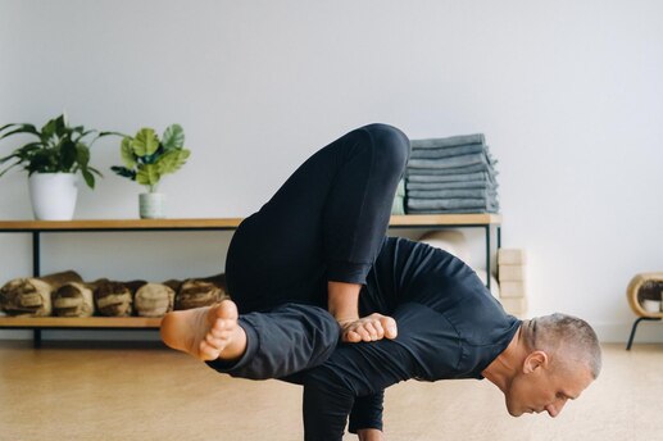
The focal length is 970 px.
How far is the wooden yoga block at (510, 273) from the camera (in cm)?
454.3
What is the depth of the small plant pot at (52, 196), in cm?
466.0
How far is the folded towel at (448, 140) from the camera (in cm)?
439.8
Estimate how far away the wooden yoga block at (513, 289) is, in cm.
453.1
